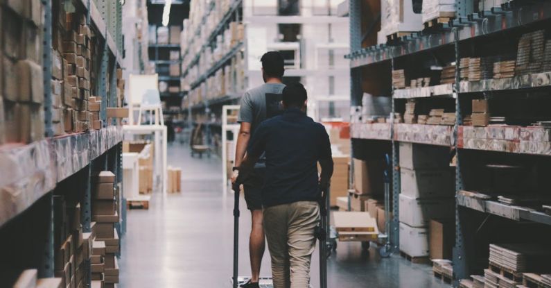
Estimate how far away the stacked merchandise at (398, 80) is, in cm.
769.9
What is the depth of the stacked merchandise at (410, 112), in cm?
738.3
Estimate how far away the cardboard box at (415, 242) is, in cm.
726.6
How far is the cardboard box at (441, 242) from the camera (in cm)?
688.3
